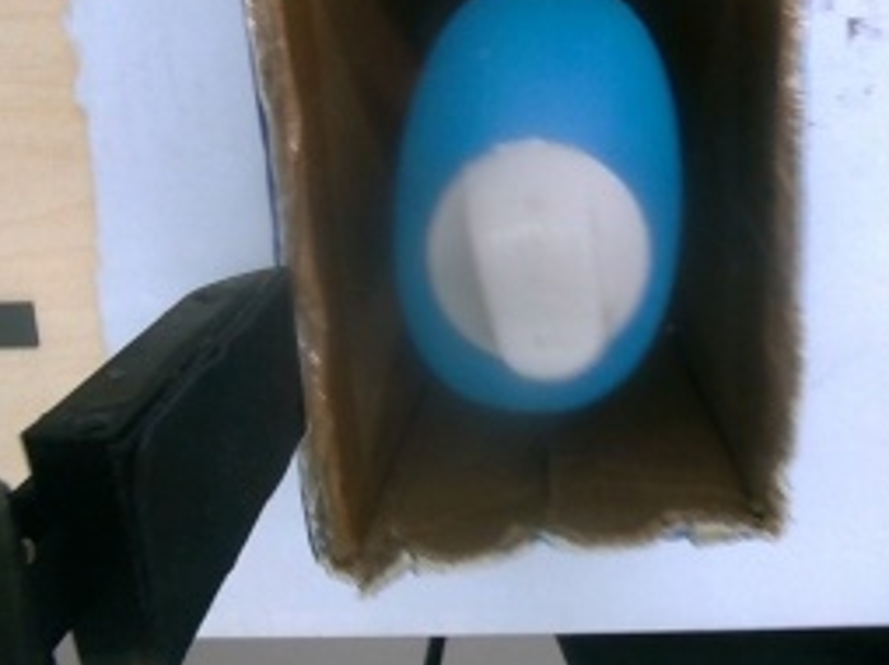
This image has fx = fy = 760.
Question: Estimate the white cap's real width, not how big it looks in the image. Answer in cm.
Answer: 3.3 cm

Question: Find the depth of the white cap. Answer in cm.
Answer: 10.4 cm

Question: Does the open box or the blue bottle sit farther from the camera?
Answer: The open box

